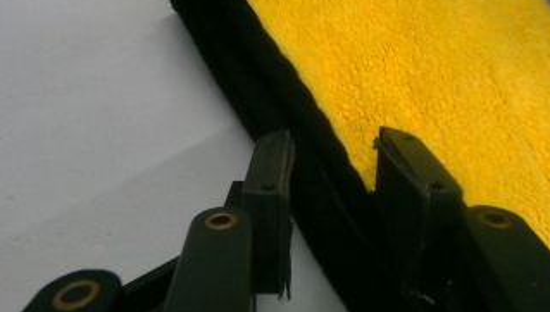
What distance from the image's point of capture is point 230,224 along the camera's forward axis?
0.067 metres

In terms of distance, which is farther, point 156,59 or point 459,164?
point 156,59

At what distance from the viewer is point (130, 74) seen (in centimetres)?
12.5

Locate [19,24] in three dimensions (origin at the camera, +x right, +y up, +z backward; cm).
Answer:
(-8.4, 4.3, -12.5)

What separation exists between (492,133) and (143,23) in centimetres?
12.5

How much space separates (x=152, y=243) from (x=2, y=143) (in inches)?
2.02

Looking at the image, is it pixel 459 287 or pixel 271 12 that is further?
pixel 271 12

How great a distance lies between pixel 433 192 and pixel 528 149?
0.069 meters

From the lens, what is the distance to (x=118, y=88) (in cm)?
12.3

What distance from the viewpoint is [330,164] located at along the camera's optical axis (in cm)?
9.6

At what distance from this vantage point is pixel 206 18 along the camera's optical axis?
11.3cm

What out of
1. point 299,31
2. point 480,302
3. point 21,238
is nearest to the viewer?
point 480,302

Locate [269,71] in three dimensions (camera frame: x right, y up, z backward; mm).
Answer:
(-1, 24, -106)

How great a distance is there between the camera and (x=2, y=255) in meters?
0.098

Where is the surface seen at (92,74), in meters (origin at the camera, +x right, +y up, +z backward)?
(-0.059, 0.026, -0.123)

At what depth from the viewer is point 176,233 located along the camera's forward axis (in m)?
0.108

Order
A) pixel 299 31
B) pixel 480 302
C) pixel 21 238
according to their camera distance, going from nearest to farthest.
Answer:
1. pixel 480 302
2. pixel 21 238
3. pixel 299 31

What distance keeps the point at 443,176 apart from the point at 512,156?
0.056 metres

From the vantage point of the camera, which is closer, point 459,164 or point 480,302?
point 480,302

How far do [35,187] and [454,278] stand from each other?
10.7cm

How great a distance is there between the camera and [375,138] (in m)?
0.100

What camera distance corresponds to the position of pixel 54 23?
0.419ft

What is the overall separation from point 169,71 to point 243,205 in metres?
0.076
